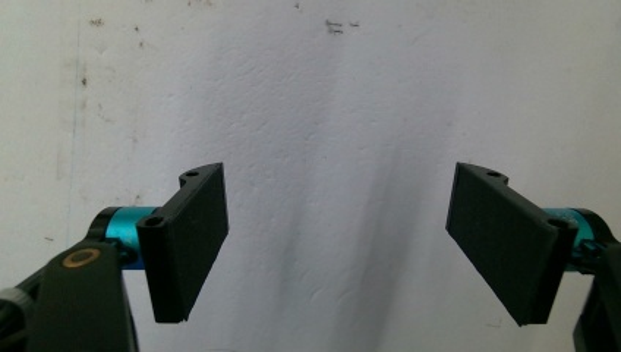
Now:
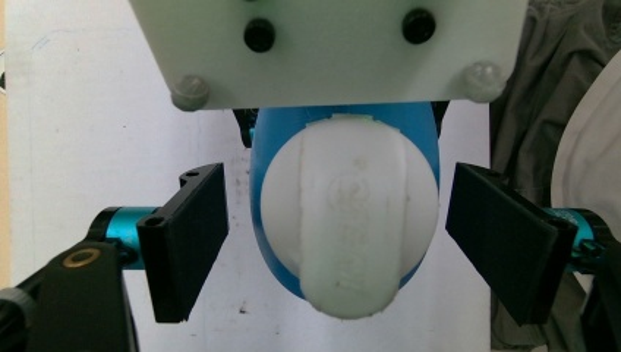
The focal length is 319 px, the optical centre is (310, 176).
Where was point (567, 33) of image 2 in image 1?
out of view
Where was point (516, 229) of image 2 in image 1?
on the gripper
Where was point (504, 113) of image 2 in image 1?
out of view
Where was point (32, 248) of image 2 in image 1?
out of view
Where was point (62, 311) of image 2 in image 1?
on the gripper
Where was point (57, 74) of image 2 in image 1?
out of view
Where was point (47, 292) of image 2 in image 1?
on the gripper
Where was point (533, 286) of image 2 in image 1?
on the gripper
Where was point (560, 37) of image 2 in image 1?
out of view
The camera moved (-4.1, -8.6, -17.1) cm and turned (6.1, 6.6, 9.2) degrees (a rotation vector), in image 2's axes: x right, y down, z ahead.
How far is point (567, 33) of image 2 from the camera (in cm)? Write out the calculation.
Same point in image 1: out of view, so can't triangulate
Depth ≈ 34.4 cm
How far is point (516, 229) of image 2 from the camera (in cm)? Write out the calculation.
Same point in image 1: it moves with the camera, so can't triangulate
Depth ≈ 7.3 cm
